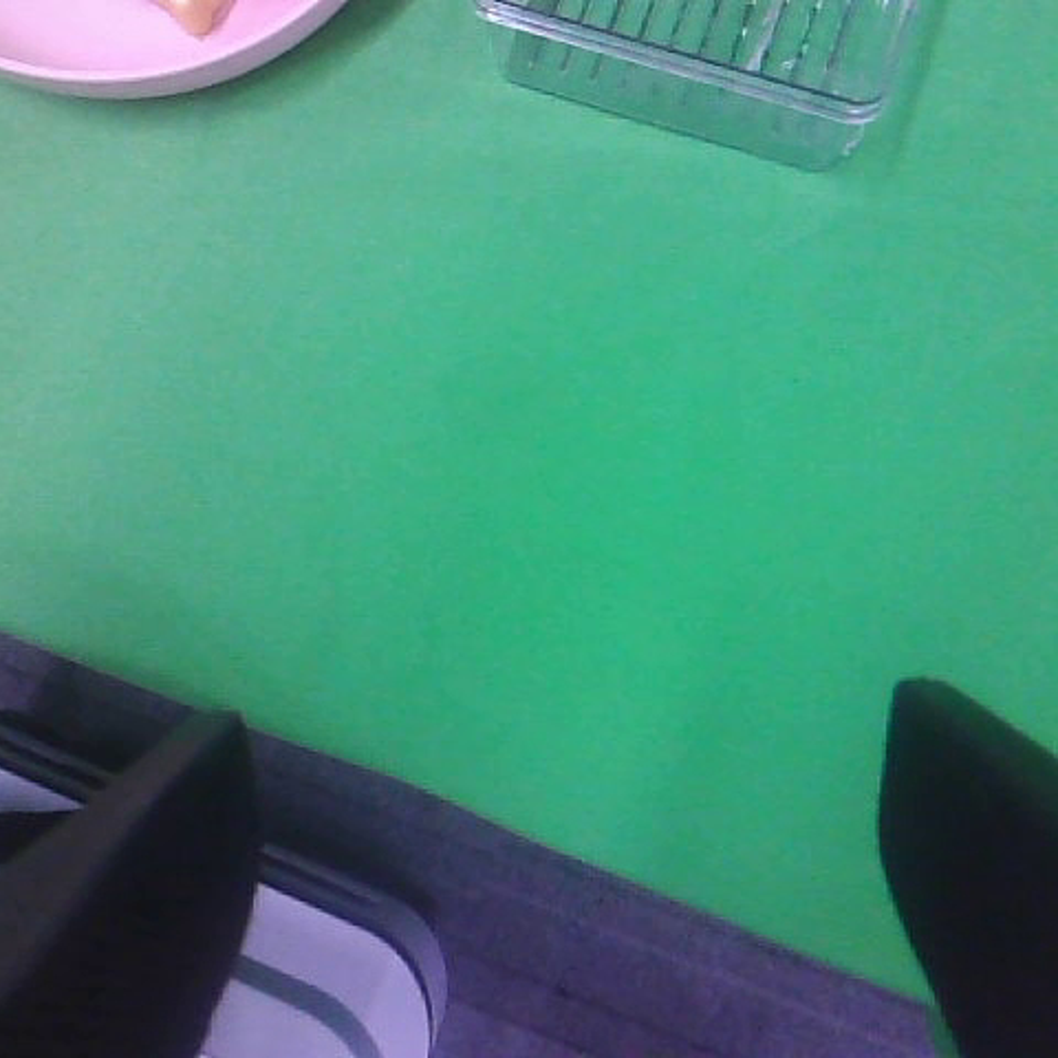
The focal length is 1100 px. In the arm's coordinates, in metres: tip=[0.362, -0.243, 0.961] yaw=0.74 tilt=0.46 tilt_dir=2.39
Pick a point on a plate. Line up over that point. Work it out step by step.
Plate: pixel (109, 49)
Where the gripper would land: (558, 657)
Error right in the image: about -0.152 m
Error up in the image: about 0.203 m
Image right, in the arm's axes = (cos(yaw), sin(yaw)) = (cos(0.74), sin(0.74)) = (0.738, 0.674)
Image up, in the arm's axes = (-sin(yaw), cos(yaw)) = (-0.674, 0.738)
Move = error right * image right + error up * image up = -0.152 * (0.738, 0.674) + 0.203 * (-0.674, 0.738) = (-0.249, 0.047) m
Target = tip + move = (0.362, -0.243) + (-0.249, 0.047) = (0.113, -0.196) m
Distance to move = sqrt((-0.249)^2 + 0.047^2) = 0.253 m
Lined up already (within 0.02 m)? 0.253 >= 0.02, so no
